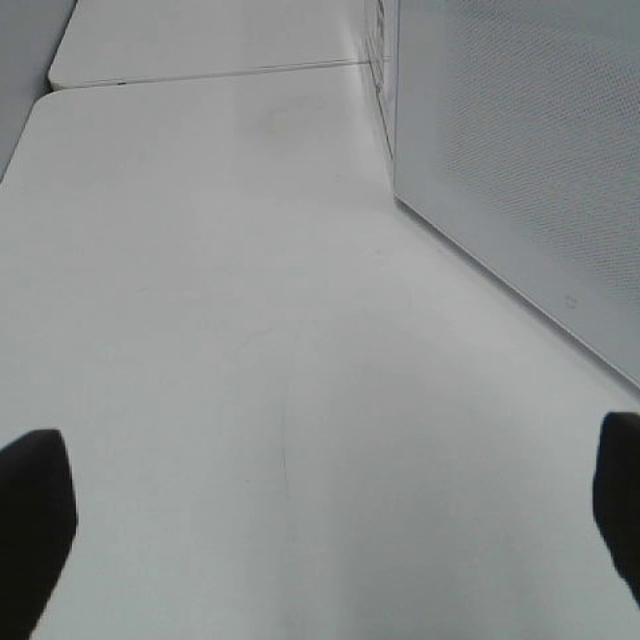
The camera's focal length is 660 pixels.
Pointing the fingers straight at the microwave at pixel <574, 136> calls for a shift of 13.6 centimeters to the right and 2.4 centimeters up.
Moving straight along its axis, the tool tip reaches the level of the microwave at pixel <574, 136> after 25.8 centimeters.
